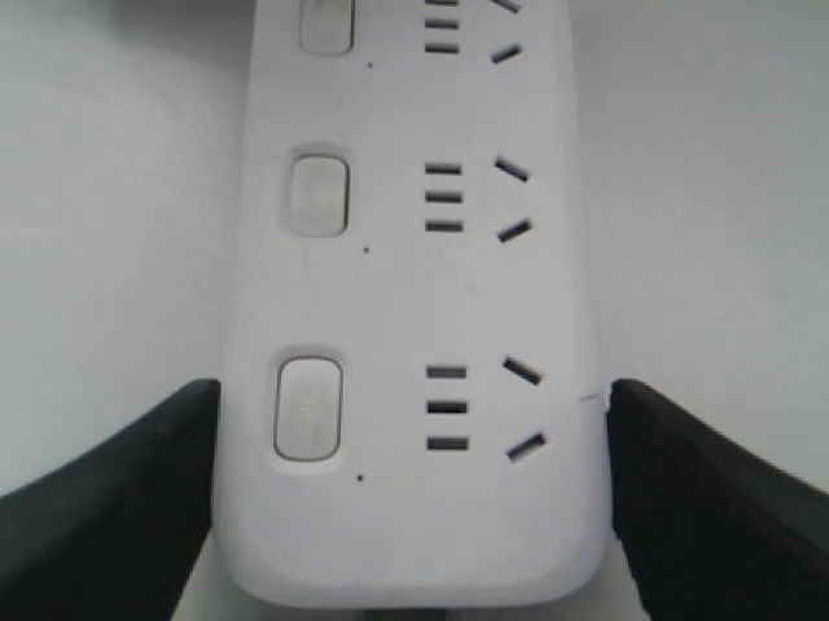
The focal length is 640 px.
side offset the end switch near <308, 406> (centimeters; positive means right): -2.0
